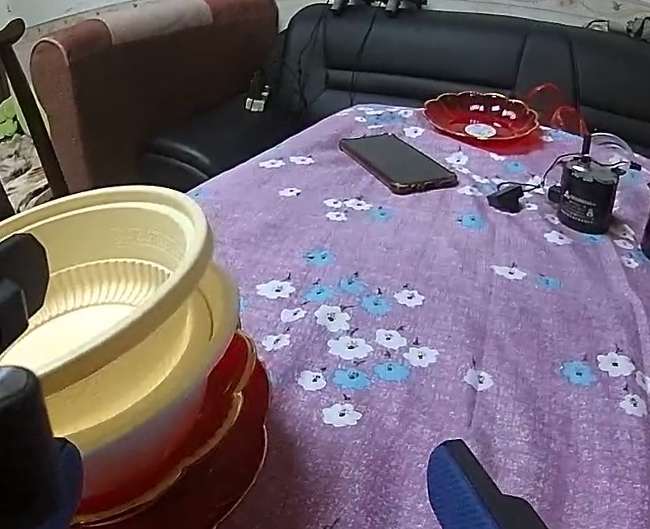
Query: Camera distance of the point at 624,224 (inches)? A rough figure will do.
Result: 18
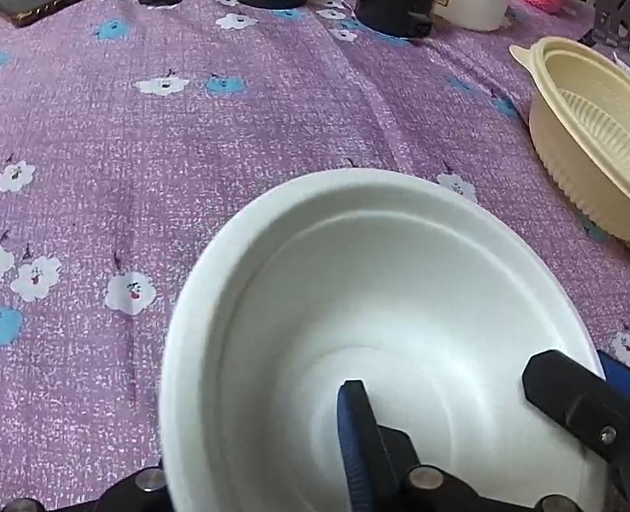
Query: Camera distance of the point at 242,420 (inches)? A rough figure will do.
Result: 4
